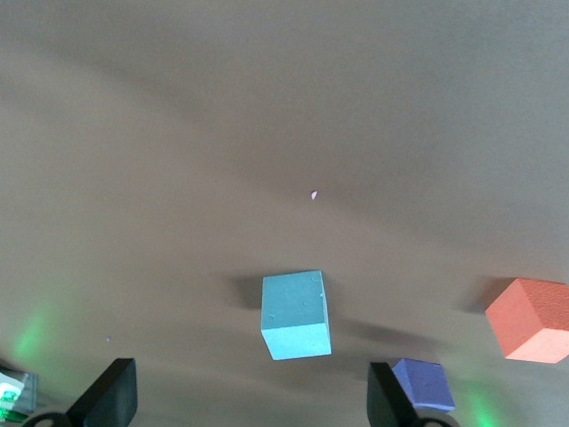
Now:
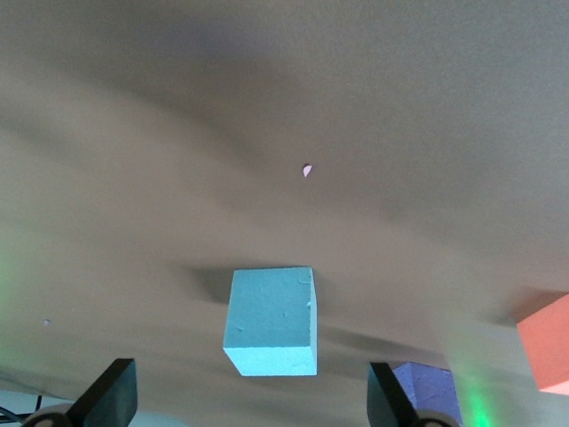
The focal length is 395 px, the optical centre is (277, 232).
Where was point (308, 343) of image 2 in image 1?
[323, 320]
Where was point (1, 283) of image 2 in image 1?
[79, 303]
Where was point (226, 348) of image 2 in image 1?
[263, 330]
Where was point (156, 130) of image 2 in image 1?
[216, 174]
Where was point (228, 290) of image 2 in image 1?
[259, 293]
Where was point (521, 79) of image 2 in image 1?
[440, 128]
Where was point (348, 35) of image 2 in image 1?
[334, 110]
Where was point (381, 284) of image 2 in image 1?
[374, 281]
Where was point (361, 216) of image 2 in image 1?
[353, 225]
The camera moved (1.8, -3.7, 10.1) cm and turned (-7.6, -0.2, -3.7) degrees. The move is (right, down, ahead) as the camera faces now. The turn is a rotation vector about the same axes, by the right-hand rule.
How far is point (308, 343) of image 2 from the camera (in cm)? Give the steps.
Same point in image 1: (323, 320)
Lens distortion: small
Corrected for the turn = (323, 320) rotated by (7.6, 0.2, 3.7) degrees = (319, 269)
Disparity in y = 269 − 343 = -74 px
Pixels from centre = 269 − 232 = 37 px
Depth = (focal length × move down − pixels from centre × move ahead) / disparity = (395 × (-3.7) − 37 × 10.1) / (-74) = (-1461.5 − 373.7) / (-74) = -1835.2 / (-74) = 24.8 cm
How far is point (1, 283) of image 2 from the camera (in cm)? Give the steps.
Same point in image 1: (79, 303)
Lens distortion: small
Corrected for the turn = (79, 303) rotated by (7.6, 0.2, 3.7) degrees = (81, 237)
Disparity in x = 81 − 1 = 80 px
Pixels from centre = 81 − 277 = -196 px
Depth = (focal length × move right − pixels from centre × move ahead) / disparity = (395 × 1.8 − (-196) × 10.1) / 80 = (711 − (-1979.6)) / 80 = 2690.6 / 80 = 33.6 cm
